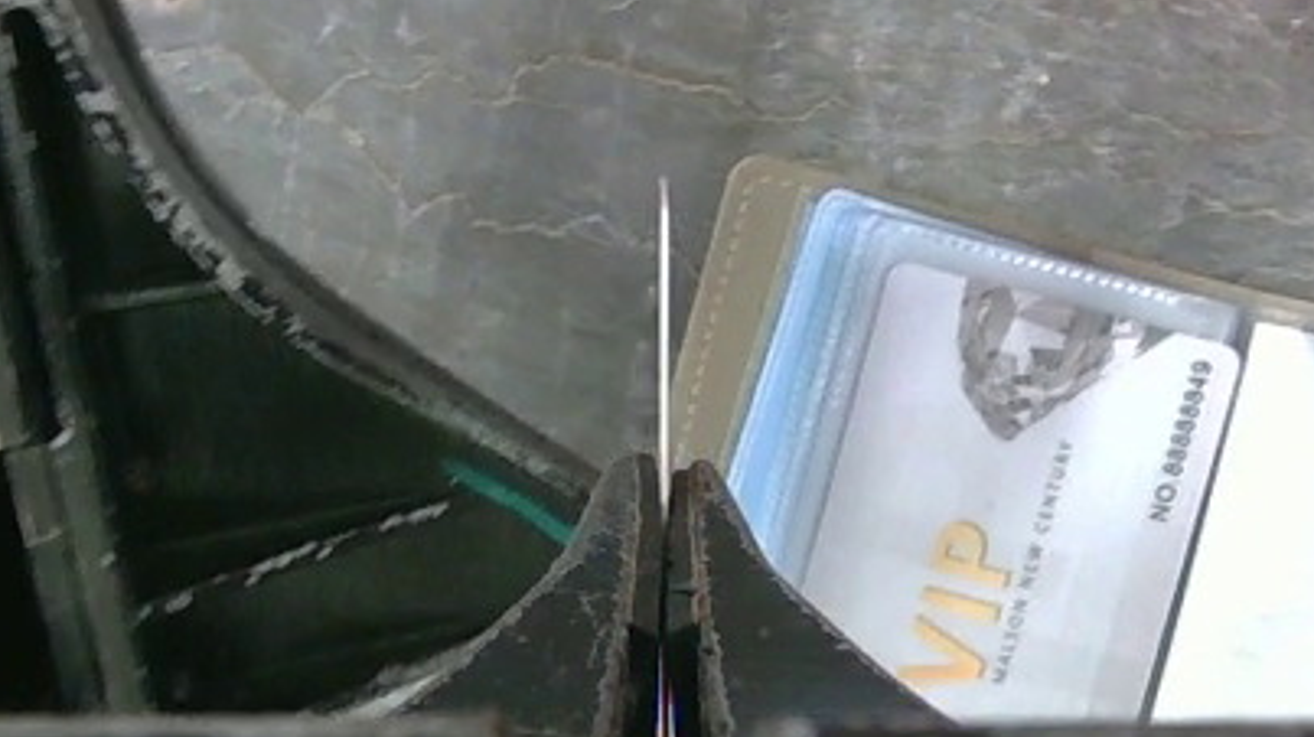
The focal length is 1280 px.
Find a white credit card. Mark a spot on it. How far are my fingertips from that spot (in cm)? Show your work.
Where the fingertips would meet: pixel (664, 495), depth ≈ 14.9 cm
White credit card: pixel (1031, 435), depth ≈ 21.6 cm
Ahead = object depth − fingertip depth = 21.6 − 14.9 = 6.7 cm
Right of the fingertips ≈ 6.1 cm
Down from the fingertips ≈ -0.2 cm
Total distance = √(ahead² + right² + down²) = √(6.7² + 6.1² + (-0.2)²) = 9.1 cm
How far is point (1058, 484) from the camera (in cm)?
21.3
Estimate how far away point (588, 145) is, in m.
0.257
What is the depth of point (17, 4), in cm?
13.6
